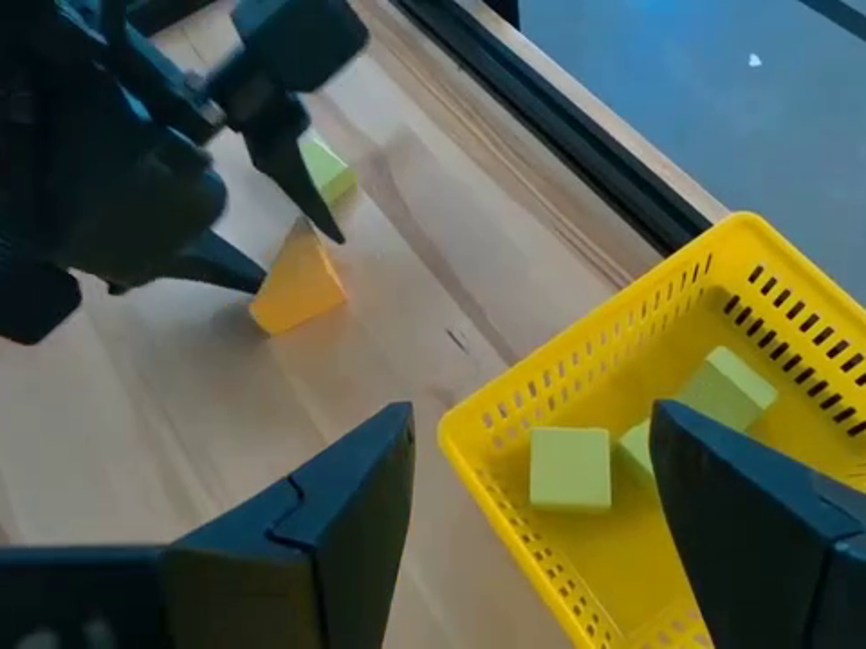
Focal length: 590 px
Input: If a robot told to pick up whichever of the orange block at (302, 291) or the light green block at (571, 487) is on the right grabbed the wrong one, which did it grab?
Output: the orange block
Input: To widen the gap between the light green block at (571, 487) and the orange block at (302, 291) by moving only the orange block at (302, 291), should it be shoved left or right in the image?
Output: left
